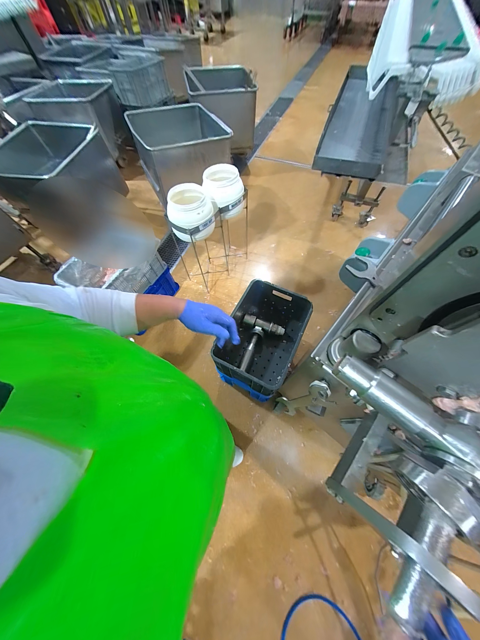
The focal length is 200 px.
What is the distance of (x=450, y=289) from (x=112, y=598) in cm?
44.4

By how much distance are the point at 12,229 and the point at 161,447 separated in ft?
6.894

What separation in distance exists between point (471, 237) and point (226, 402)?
1.287m

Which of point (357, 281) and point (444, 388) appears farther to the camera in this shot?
point (357, 281)

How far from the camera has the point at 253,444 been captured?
3.892 feet

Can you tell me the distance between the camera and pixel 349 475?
0.334 metres

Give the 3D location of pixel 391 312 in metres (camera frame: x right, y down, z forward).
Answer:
(0.264, -0.013, 0.355)

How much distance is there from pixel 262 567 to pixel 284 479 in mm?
366

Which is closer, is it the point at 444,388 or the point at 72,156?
the point at 444,388

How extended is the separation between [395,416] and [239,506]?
1176mm

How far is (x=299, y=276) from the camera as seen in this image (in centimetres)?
173.2

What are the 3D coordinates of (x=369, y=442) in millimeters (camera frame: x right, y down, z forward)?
(224, 213, 353)

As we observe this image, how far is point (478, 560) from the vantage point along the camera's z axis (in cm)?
52.8

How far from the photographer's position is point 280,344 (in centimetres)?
119.4

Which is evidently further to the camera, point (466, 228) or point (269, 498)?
point (269, 498)

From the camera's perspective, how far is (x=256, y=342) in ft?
3.883

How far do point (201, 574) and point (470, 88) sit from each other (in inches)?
108.18

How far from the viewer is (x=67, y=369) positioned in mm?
192

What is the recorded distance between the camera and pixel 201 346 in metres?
1.442

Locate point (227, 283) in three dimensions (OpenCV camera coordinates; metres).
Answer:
(-0.102, -0.309, 1.715)

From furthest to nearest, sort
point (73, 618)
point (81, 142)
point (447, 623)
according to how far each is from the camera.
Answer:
1. point (81, 142)
2. point (447, 623)
3. point (73, 618)

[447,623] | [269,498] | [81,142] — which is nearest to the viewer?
[447,623]

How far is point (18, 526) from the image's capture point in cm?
11.3
